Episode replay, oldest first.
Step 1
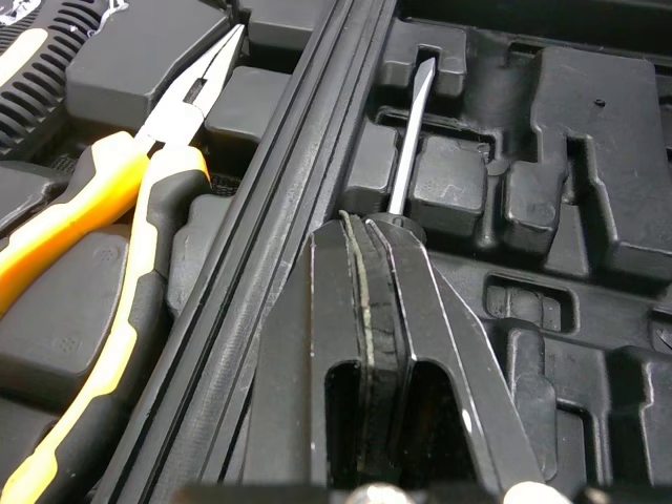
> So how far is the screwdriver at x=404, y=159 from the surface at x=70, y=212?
Around 9.5 cm.
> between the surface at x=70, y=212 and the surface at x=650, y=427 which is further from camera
The surface at x=70, y=212.
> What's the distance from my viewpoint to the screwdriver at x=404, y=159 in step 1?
Around 12.6 cm.
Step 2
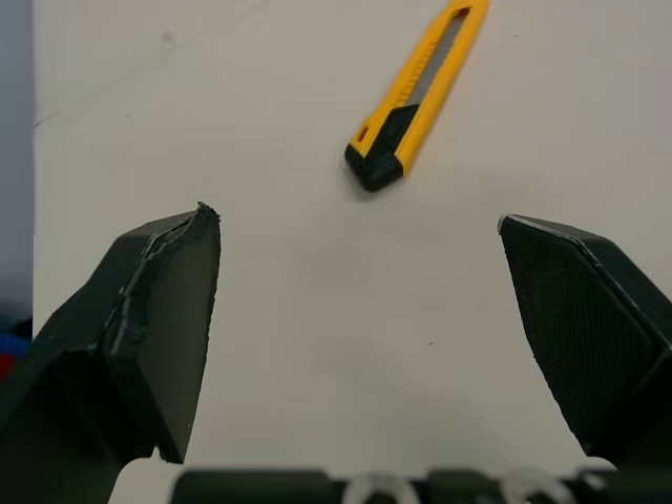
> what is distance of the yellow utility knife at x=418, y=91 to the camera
Around 23.7 cm.
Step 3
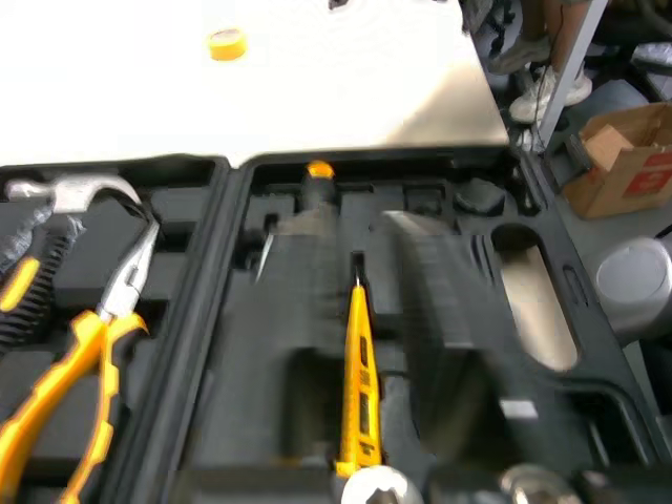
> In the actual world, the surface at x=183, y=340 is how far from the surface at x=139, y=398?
Around 3.1 cm.
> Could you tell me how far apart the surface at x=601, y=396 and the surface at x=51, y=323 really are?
Around 26.9 cm.
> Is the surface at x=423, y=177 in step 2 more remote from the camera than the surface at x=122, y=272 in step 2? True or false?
True.
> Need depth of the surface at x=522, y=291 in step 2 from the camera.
Around 9.1 cm.
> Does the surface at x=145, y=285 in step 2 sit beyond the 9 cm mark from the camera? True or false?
False.
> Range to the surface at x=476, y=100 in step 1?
Around 15.7 cm.
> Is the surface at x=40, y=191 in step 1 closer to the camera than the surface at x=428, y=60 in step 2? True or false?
True.
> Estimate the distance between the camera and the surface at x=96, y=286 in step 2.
Around 6.1 cm.
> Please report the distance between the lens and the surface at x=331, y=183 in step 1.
Around 11.6 cm.
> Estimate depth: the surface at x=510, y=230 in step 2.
Around 9.6 cm.
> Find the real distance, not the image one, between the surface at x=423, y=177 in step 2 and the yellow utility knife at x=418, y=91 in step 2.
Around 5.9 cm.
